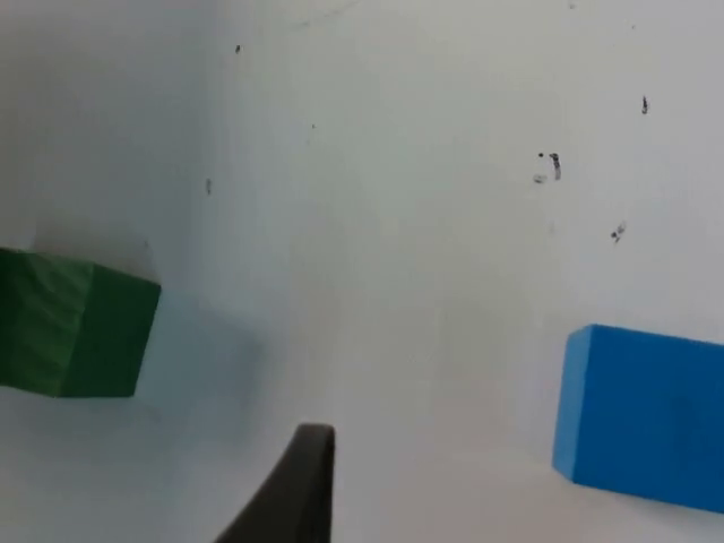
Question: For this image, determine the depth of point (341,449). (in cm)
Answer: ~27.4 centimetres

Question: Depth to point (118,524), please. (in cm)
Answer: ~28.4 centimetres

Question: How far is point (648,320) located from point (261,313)? (in cm)
Answer: ~15.4 centimetres

Question: please estimate depth for point (243,371)
(in cm)
Answer: ~28.7 centimetres

Question: Could you estimate how far point (261,313) is from the camera? (in cm)
Answer: ~29.0 centimetres

Question: Can you tell how far point (253,321) is from the camera? (in cm)
Answer: ~29.0 centimetres

Question: What's the z-distance of point (648,320) from the camera? (in cm)
Answer: ~26.5 centimetres

